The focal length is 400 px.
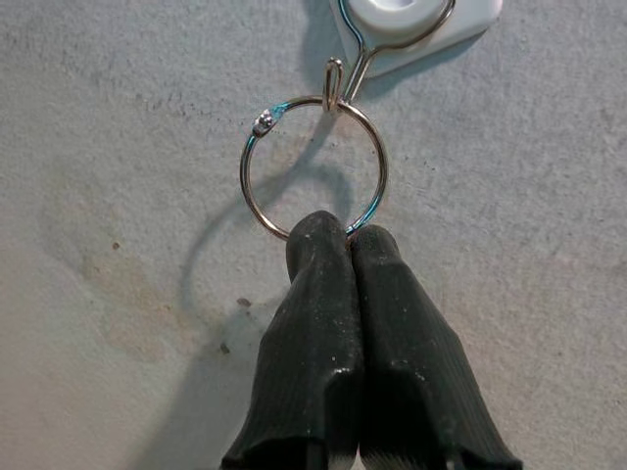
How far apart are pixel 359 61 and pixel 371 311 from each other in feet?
0.239

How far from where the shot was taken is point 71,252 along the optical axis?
7.01 inches

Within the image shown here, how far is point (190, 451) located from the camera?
19.2 cm

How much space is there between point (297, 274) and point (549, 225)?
0.234ft

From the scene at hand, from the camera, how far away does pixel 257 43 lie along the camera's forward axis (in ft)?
0.399

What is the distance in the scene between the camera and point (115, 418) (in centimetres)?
20.4

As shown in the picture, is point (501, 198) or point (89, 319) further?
point (89, 319)

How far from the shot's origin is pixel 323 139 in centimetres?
12.2

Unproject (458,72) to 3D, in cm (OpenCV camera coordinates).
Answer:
(3.8, -4.2, 10.3)

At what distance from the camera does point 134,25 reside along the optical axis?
13.4 centimetres

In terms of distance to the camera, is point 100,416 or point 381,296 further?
point 100,416

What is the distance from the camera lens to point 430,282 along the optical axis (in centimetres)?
12.3

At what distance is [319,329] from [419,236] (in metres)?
0.067

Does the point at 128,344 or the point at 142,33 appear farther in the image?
the point at 128,344

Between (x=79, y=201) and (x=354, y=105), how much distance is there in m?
0.124

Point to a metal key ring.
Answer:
[244, 168]

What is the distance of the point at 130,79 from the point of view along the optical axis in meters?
0.141

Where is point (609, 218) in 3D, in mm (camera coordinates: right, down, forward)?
(76, -3, 101)
